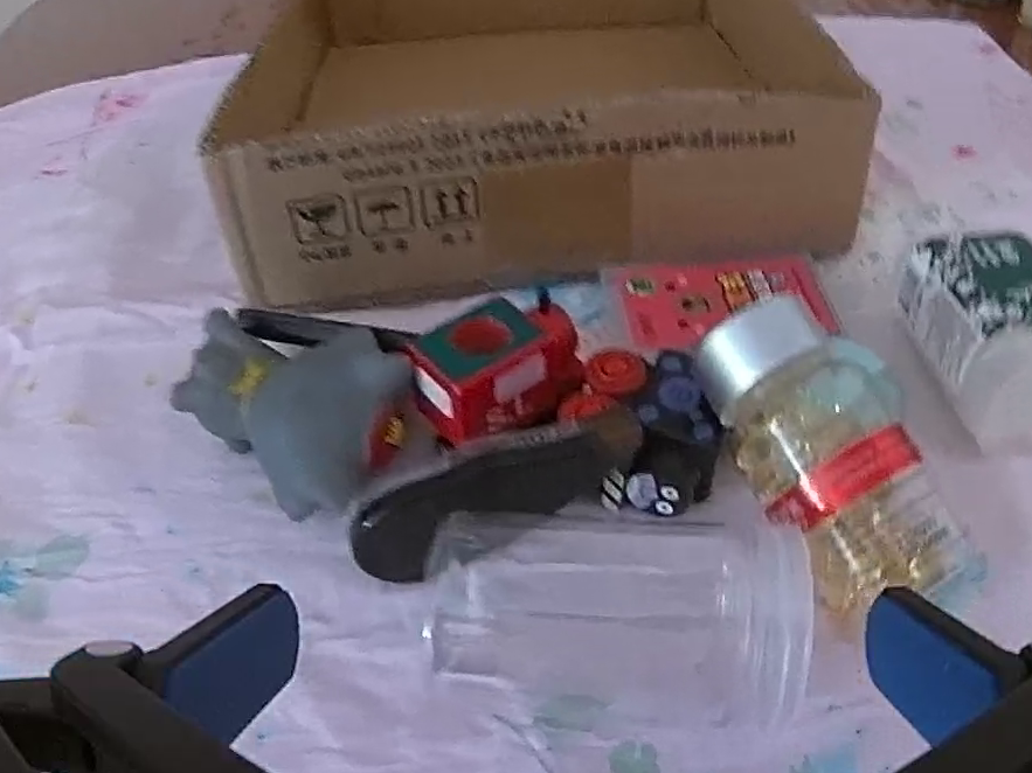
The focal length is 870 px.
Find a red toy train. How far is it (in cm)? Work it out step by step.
Pixel: (496, 375)
Edges: (414, 390), (577, 344)
Size in the image = sqrt((577 - 414)^2 + (390 - 344)^2) = 169 px
Actual size: about 5.1 cm
Distance = focal length * actual size / size in the image = 870 * 5.1 / 169 = 26.3 cm
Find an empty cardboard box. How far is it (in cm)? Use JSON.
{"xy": [548, 153], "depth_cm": 29.6}
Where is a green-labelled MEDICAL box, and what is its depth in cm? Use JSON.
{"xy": [998, 328], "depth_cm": 26.5}
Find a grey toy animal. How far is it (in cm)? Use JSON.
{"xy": [291, 410], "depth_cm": 24.3}
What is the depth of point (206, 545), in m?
0.252
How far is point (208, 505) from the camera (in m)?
0.264
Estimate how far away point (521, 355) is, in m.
0.247
